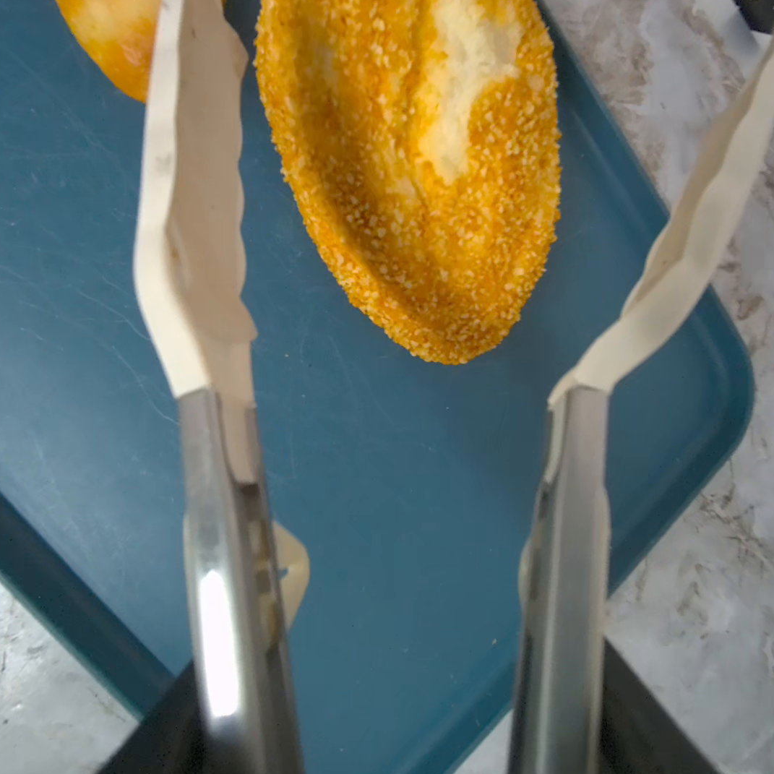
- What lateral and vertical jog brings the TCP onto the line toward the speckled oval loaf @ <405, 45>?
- Roughly 0.002 m to the right and 0.097 m up.
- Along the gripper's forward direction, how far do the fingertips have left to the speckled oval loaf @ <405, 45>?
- Looks like 0.086 m.
